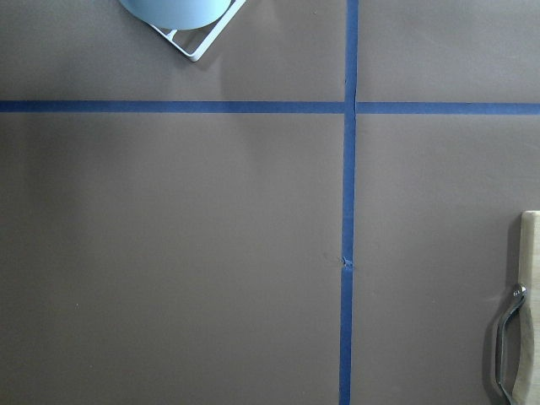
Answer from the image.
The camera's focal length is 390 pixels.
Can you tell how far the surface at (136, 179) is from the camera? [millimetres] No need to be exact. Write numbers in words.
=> Three hundred thirty-seven millimetres.
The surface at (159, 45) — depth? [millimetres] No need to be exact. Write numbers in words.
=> Three hundred thirty-two millimetres.
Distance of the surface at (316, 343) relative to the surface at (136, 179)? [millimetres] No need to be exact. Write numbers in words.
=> Two hundred eleven millimetres.
